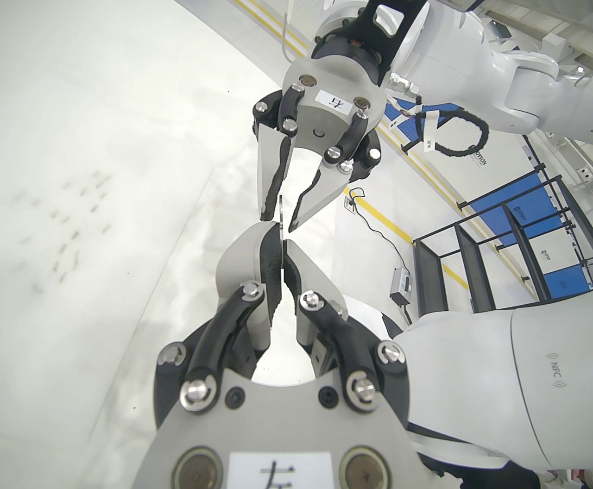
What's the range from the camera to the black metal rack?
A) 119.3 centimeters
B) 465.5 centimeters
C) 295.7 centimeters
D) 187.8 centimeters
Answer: D) 187.8 centimeters
